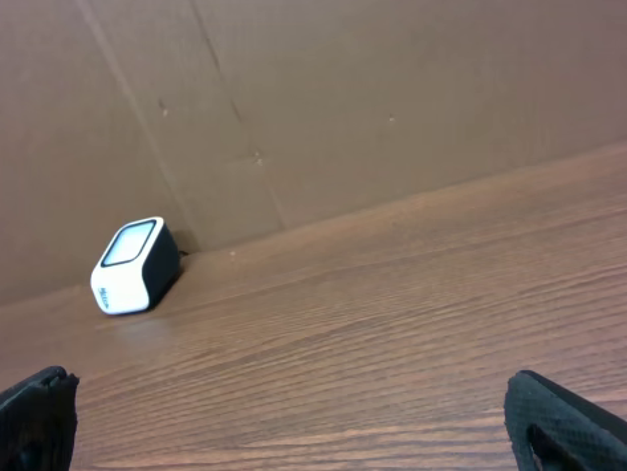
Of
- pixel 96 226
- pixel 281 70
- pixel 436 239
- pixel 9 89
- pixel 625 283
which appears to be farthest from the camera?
pixel 96 226

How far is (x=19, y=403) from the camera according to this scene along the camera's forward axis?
7.2 cm

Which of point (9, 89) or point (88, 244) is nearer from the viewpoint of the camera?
point (9, 89)

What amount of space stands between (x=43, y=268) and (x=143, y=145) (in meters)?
0.347

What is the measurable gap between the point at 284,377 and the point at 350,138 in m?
0.342

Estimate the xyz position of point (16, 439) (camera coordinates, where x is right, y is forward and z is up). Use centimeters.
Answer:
(-4.9, 7.0, -3.4)

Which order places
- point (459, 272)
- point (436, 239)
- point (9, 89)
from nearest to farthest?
point (459, 272) → point (436, 239) → point (9, 89)

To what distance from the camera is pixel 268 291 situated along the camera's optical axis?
516 mm

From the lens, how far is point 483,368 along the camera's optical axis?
0.316 metres

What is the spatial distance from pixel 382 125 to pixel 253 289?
0.902 ft

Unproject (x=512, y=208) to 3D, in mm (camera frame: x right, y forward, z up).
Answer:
(227, 497, 30)

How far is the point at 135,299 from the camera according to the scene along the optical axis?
0.559 metres

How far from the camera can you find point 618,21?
495 millimetres

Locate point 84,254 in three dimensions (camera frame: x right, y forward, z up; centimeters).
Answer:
(-40.4, 74.3, -3.3)

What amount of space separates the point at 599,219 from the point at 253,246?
0.433 meters

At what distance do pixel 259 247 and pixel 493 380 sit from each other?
0.401 m

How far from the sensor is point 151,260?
573 millimetres

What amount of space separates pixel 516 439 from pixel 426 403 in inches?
8.89

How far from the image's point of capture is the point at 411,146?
58.6cm

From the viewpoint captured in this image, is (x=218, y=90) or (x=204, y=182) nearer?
(x=218, y=90)

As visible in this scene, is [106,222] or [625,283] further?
[106,222]

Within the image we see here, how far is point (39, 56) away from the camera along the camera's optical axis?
0.583 meters

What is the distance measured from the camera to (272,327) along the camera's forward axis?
44.6cm
